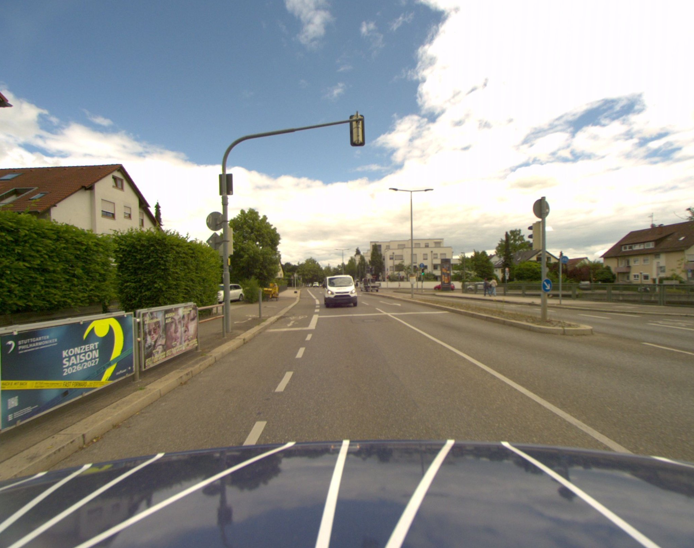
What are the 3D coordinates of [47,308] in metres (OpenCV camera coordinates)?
(-5.50, 0.65, 5.66)

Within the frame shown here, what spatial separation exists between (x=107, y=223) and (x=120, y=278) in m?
20.7

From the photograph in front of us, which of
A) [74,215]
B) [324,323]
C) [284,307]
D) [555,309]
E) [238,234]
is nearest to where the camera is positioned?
[324,323]

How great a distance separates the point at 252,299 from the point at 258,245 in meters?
6.75

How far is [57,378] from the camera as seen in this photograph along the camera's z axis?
11.0 feet

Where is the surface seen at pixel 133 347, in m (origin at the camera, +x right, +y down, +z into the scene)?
(-3.24, 1.12, 4.64)

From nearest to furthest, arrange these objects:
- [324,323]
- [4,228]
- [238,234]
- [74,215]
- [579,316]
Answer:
[4,228] → [324,323] → [579,316] → [74,215] → [238,234]

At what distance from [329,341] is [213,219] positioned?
200 inches

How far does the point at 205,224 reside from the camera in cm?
945

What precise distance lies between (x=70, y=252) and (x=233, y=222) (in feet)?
72.0

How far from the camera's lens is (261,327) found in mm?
11346

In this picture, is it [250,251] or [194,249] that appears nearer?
[194,249]

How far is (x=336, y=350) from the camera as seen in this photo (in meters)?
7.56

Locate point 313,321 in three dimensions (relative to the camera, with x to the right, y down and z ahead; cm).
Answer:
(-149, 209, 1355)

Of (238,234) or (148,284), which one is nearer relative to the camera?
(148,284)

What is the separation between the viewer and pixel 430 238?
3116 inches

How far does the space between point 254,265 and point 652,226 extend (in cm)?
7183

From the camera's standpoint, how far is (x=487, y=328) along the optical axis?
10.1 m

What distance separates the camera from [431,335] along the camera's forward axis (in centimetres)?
917

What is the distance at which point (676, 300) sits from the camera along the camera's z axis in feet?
106

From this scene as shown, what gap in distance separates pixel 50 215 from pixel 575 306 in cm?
3366

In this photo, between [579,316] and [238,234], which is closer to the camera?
[579,316]

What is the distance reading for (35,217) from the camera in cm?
2104
